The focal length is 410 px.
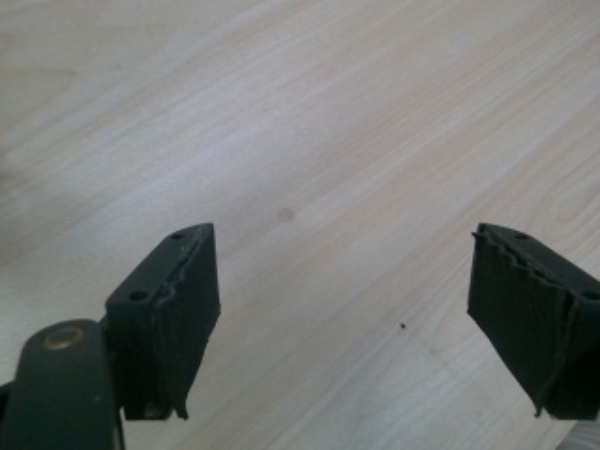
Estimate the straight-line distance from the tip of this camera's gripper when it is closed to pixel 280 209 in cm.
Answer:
5.1

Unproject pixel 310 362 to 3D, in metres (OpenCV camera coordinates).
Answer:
(0.004, 0.052, 0.152)

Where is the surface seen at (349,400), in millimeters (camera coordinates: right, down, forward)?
(19, 67, 154)

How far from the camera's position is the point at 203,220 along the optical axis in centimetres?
15.1

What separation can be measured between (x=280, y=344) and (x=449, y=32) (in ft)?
0.544

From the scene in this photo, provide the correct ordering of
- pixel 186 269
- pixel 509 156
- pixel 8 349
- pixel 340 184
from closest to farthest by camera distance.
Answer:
1. pixel 186 269
2. pixel 8 349
3. pixel 340 184
4. pixel 509 156

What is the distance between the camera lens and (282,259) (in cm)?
15.6

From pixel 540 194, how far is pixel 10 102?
0.225 metres

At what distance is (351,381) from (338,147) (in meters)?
0.094

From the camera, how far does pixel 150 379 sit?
2.68 inches

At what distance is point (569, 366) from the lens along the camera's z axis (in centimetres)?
6.8

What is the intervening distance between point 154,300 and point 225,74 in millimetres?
119

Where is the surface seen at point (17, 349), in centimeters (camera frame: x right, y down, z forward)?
(-8.9, 3.9, 12.9)

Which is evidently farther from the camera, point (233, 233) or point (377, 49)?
point (377, 49)

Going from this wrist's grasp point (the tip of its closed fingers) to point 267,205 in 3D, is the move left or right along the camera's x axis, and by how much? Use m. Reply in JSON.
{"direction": "left", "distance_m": 0.024}

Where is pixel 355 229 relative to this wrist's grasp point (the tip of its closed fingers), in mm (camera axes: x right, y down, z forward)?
(11, -6, 53)

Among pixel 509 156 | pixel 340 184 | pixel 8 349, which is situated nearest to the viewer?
pixel 8 349

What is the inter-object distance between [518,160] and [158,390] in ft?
0.626

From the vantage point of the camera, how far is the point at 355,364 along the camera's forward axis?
0.515ft

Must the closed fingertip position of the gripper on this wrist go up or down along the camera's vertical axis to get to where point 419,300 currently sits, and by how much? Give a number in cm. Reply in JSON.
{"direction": "down", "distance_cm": 2.4}

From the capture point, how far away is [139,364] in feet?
0.223

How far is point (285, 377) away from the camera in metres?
0.149

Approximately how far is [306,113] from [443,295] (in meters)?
0.096

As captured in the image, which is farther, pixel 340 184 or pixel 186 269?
pixel 340 184

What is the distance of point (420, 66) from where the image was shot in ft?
0.618

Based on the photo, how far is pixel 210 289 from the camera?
0.097 m

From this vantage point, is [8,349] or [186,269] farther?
[8,349]
